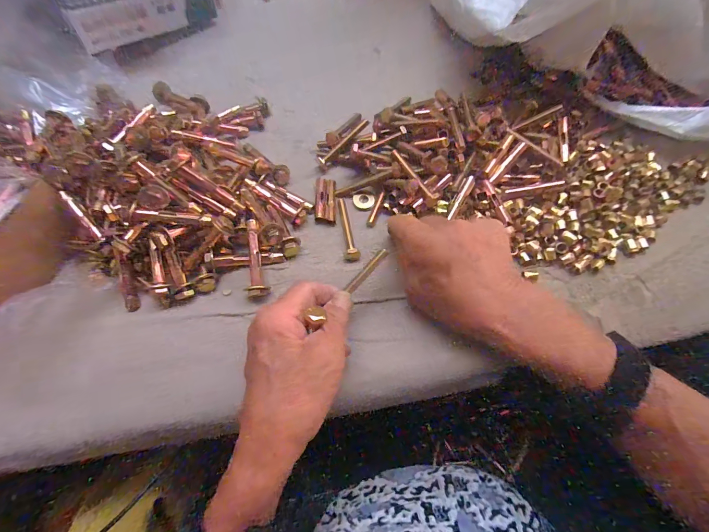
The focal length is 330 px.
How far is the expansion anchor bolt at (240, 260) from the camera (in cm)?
28.0
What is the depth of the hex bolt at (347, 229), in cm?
30.0
